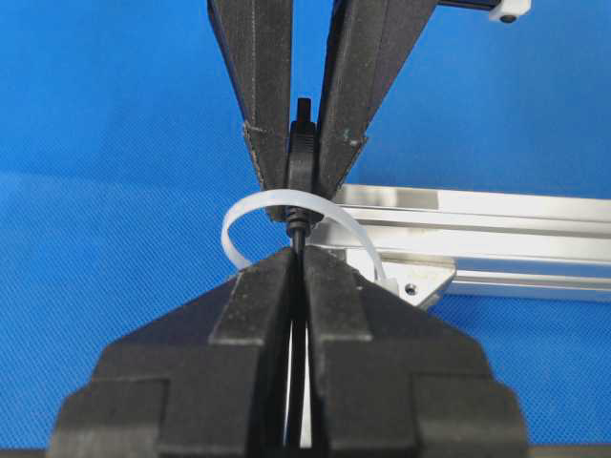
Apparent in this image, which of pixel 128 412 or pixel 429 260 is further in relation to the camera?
pixel 429 260

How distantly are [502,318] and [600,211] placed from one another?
0.160 feet

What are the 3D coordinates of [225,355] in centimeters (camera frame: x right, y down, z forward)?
(-1.0, 1.6, 8.3)

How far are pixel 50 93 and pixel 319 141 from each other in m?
0.183

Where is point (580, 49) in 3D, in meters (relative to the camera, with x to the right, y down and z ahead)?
(0.138, -0.094, 0.307)

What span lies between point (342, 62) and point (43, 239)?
0.506ft

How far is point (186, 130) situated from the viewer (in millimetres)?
269

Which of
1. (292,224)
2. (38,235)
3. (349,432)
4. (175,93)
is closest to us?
(349,432)

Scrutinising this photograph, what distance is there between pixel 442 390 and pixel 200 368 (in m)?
0.031

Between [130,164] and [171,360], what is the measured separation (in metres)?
0.190

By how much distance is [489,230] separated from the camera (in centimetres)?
20.6

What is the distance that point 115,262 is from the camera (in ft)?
0.758

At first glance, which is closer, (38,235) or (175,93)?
(38,235)

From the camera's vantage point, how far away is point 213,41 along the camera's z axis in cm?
30.4

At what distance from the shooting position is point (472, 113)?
0.277 metres

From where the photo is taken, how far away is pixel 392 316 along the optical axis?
0.325ft

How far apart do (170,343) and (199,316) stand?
1.4 centimetres

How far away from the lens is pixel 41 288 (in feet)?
0.740

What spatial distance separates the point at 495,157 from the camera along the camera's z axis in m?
0.262

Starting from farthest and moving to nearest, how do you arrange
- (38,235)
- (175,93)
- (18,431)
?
1. (175,93)
2. (38,235)
3. (18,431)

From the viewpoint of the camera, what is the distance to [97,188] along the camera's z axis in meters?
0.251

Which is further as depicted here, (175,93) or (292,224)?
(175,93)

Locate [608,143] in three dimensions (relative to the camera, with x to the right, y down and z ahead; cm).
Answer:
(13.3, -4.1, 26.9)
